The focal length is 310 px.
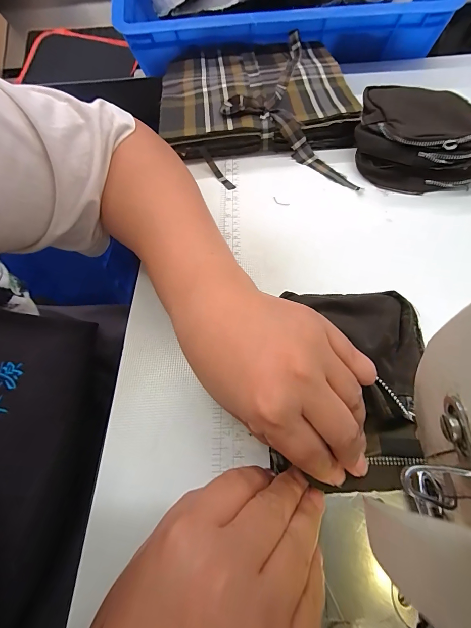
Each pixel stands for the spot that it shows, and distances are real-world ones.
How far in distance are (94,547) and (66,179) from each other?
0.252 m

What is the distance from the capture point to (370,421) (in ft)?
0.731

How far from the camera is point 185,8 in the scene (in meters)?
0.403

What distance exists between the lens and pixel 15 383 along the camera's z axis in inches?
9.53

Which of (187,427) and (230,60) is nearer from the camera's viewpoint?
(187,427)

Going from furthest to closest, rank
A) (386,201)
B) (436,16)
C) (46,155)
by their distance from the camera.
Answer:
1. (436,16)
2. (386,201)
3. (46,155)

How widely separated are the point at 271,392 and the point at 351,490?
9.9 cm

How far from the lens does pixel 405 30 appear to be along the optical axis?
390mm

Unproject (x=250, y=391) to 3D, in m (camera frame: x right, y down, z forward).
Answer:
(0.009, 0.038, 0.172)

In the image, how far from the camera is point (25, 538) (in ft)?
0.838

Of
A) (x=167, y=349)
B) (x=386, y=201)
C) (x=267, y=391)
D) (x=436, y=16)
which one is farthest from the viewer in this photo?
(x=436, y=16)

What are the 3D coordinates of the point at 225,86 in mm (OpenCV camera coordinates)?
(-13, -307, 364)

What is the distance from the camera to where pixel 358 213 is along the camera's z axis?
31.0 cm

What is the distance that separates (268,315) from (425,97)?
1.219 feet

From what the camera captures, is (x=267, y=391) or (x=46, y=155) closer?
(x=267, y=391)

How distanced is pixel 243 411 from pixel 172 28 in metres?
0.526

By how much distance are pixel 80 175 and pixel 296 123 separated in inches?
9.69

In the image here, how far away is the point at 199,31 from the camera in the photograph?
0.400 meters

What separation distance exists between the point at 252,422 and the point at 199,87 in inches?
16.39

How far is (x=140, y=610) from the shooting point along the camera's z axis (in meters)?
0.139

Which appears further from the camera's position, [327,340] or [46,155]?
[46,155]

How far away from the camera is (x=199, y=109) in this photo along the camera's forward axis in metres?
0.359

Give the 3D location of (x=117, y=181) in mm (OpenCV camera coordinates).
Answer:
(-98, -114, 250)
